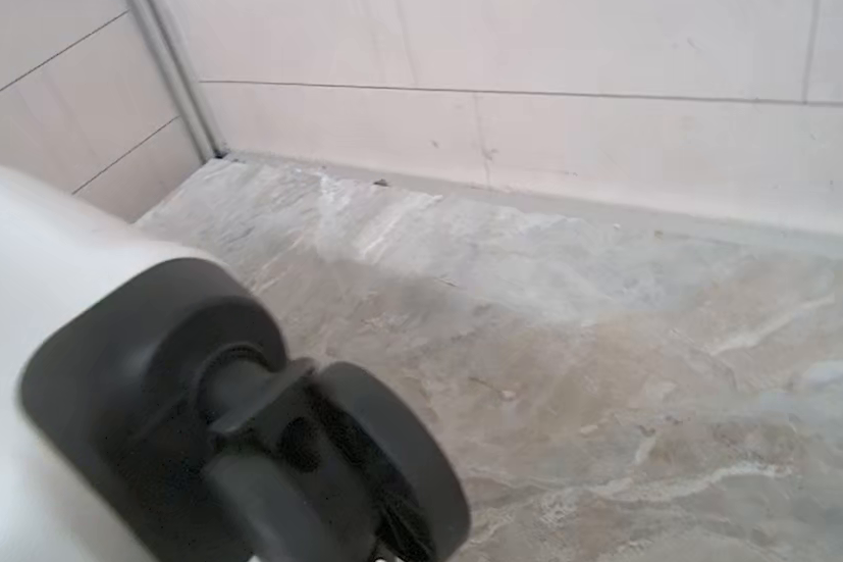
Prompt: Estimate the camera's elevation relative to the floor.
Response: 0.326m.

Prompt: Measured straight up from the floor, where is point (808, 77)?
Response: 0.088m.

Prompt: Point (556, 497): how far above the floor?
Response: 0.000m.

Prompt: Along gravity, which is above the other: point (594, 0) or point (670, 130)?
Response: Point (594, 0).

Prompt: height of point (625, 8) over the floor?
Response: 0.133m.

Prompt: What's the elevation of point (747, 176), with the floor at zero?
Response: 0.022m.

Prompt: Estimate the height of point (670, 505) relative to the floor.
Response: 0.000m.

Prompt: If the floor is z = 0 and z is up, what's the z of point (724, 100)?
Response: 0.074m.

